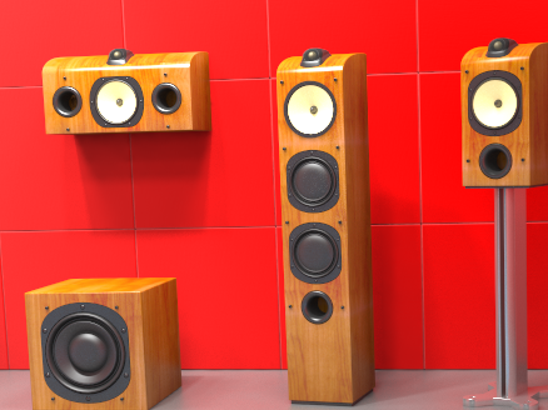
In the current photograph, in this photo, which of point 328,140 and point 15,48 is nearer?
point 328,140

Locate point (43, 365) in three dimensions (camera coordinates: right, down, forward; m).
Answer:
(-0.69, 0.48, 3.37)

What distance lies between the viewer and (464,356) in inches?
146

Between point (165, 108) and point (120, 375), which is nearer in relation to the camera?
point (120, 375)

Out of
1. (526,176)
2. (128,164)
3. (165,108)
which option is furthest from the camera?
(128,164)

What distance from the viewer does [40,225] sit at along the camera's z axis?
4.00 m

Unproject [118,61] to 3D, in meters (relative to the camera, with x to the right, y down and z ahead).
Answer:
(-0.50, -0.46, 3.67)

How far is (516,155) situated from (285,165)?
67 cm

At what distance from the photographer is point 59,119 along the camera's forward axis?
3.72 metres

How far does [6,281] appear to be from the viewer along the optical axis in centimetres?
404

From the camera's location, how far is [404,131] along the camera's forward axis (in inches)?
146

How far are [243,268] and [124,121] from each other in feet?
2.09

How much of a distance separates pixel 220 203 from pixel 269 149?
25 centimetres

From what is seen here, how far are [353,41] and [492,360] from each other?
3.82 ft

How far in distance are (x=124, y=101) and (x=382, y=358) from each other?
1.21 metres

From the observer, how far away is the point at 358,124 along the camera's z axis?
332 centimetres

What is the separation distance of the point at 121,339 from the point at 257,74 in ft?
3.44

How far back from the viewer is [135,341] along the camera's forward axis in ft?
10.8

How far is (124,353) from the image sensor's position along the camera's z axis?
330cm

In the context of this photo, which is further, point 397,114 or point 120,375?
point 397,114

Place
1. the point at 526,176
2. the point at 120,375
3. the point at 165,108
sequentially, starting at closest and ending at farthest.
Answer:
the point at 526,176 → the point at 120,375 → the point at 165,108

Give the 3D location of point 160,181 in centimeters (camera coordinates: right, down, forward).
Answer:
(-39, -8, 389)

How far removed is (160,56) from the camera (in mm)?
3684
